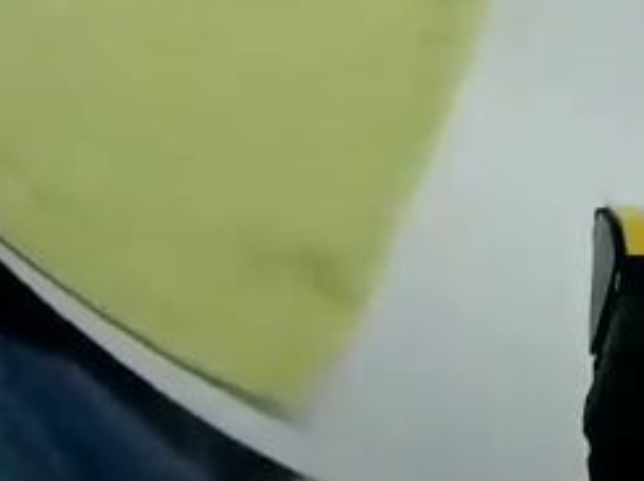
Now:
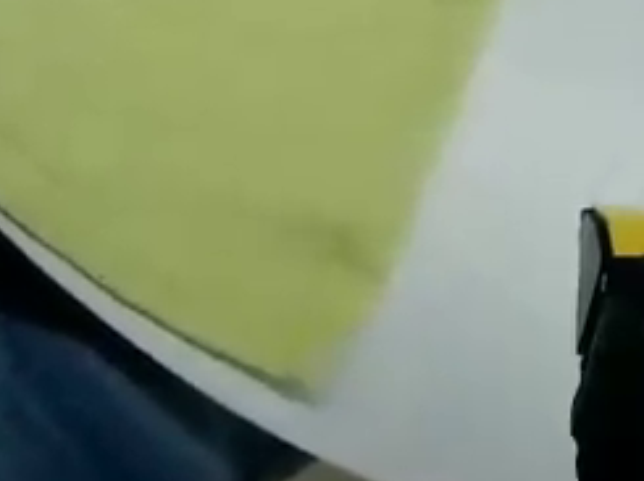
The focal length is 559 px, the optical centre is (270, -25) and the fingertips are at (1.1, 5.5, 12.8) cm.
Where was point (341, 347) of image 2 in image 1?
[322, 371]
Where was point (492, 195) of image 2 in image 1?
[473, 224]
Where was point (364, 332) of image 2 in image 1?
[343, 356]
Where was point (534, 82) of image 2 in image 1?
[515, 112]
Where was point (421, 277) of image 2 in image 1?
[400, 304]
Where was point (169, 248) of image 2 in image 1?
[157, 273]
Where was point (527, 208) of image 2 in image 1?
[508, 235]
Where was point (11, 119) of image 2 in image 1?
[4, 145]
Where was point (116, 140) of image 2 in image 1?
[107, 167]
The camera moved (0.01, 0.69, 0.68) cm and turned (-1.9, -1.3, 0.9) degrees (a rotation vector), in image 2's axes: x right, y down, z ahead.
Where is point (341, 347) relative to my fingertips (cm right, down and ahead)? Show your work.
Match in image 1: (322, 371)
Lens distortion: too large to triangulate
Depth by eye ≈ 13.4 cm
Right of the camera ≈ 2.1 cm
Down from the camera ≈ 10.7 cm
Offset = (right, down, depth) - fingertips = (2.1, 10.7, 13.4) - (1.1, 5.5, 12.8) = (1.0, 5.2, 0.6) cm
Would the fingertips close on that exact spot? no
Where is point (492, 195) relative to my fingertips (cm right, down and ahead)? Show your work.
Match in image 1: (473, 224)
Lens distortion: too large to triangulate
Depth by eye ≈ 15.3 cm
Right of the camera ≈ 6.9 cm
Down from the camera ≈ 6.8 cm
Offset = (right, down, depth) - fingertips = (6.9, 6.8, 15.3) - (1.1, 5.5, 12.8) = (5.8, 1.3, 2.5) cm
Would the fingertips close on that exact spot? no
